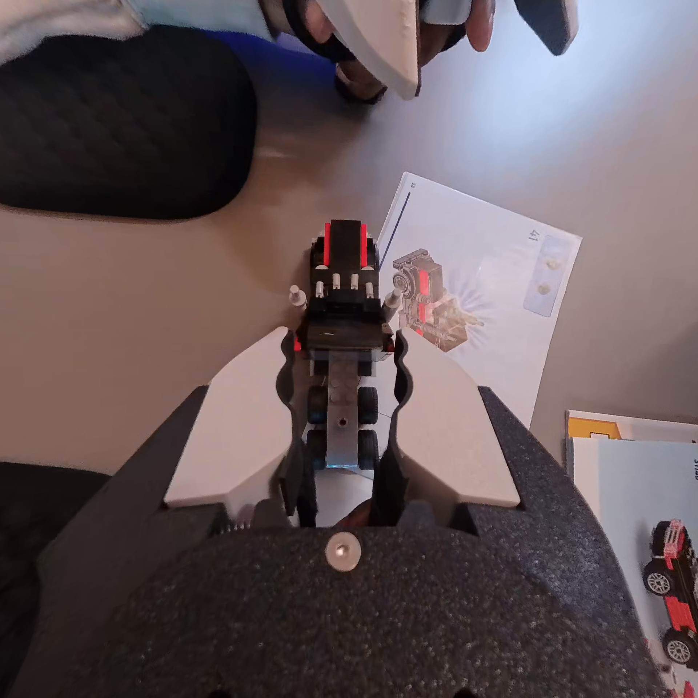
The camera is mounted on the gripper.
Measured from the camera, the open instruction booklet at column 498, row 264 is 19.6 centimeters away.
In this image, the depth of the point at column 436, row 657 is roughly 4.0 centimeters.
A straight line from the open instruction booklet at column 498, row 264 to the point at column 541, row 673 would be 20.0 centimeters long.
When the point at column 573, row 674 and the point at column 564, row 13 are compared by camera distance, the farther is the point at column 564, row 13.
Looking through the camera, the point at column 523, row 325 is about 19.0 centimeters away.
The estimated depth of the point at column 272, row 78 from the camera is 20.6 centimeters.
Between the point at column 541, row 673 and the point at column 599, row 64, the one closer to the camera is the point at column 541, row 673.
